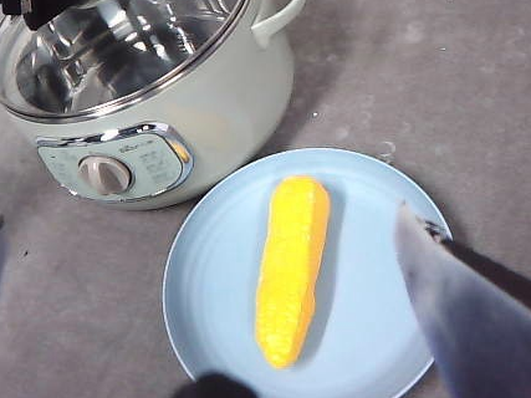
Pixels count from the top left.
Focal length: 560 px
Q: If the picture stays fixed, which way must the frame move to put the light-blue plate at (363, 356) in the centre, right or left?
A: right
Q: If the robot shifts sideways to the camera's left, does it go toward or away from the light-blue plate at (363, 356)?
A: away from
